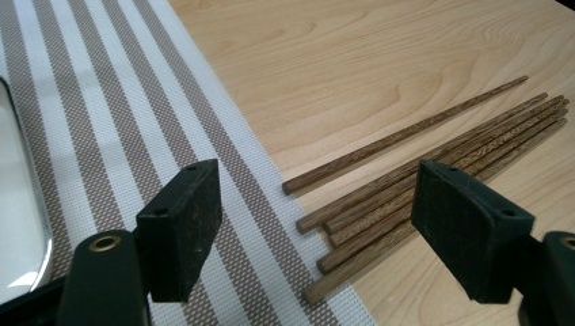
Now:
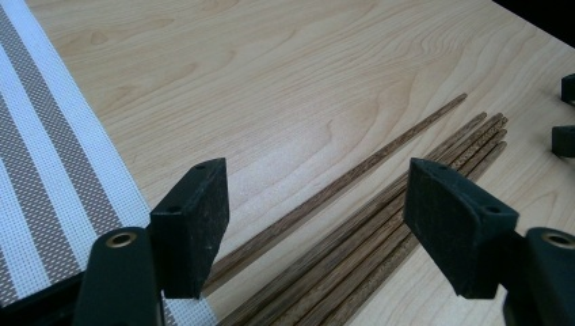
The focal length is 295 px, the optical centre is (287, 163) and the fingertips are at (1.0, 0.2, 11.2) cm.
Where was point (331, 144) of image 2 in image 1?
[399, 102]
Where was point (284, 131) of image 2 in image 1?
[358, 88]
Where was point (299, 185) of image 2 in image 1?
[371, 130]
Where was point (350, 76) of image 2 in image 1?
[416, 53]
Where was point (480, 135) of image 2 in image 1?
[541, 110]
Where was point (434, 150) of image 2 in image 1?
[495, 117]
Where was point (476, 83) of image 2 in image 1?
[538, 69]
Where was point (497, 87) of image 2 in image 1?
[558, 74]
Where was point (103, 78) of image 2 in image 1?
[210, 33]
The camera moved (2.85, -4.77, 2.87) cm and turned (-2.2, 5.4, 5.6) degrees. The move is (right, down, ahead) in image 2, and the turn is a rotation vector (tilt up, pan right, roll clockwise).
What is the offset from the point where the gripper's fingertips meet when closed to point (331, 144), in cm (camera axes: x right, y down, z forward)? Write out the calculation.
In image 1: (399, 102)
Lens distortion: small
Corrected for the turn = (399, 102) rotated by (2.2, -5.4, -5.6) degrees = (362, 83)
Shift in y = 83 - 144 = -61 px
Pixels from centre = 83 - 163 = -80 px
Depth = (focal length * move down - pixels from centre * move ahead) / shift = (295 * (-4.77) - (-80) * 2.87) / (-61) = (-1407.15 - (-229.6)) / (-61) = -1177.55 / (-61) = 19.3 cm
Right of the camera = (x - centre x) * depth / focal length = (331 - 287) * 19.3 / 295 = 2.9 cm
Down from the camera = (y - centre y) * depth / focal length = (144 - 163) * 19.3 / 295 = -1.2 cm
Offset = (right, down, depth) - fingertips = (2.9, -1.2, 19.3) - (1.0, 0.2, 11.2) = (1.9, -1.4, 8.1) cm
Between the fingers? no
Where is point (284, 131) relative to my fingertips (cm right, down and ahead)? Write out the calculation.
In image 1: (358, 88)
Lens distortion: small
Corrected for the turn = (358, 88) rotated by (2.2, -5.4, -5.6) degrees = (322, 72)
Shift in y = 72 - 131 = -59 px
Pixels from centre = 72 - 163 = -91 px
Depth = (focal length * move down - pixels from centre * move ahead) / shift = (295 * (-4.77) - (-91) * 2.87) / (-59) = (-1407.15 - (-261.17)) / (-59) = -1145.98 / (-59) = 19.4 cm
Right of the camera = (x - centre x) * depth / focal length = (284 - 287) * 19.4 / 295 = -0.2 cm
Down from the camera = (y - centre y) * depth / focal length = (131 - 163) * 19.4 / 295 = -2.1 cm
Offset = (right, down, depth) - fingertips = (-0.2, -2.1, 19.4) - (1.0, 0.2, 11.2) = (-1.2, -2.3, 8.2) cm
Between the fingers? no
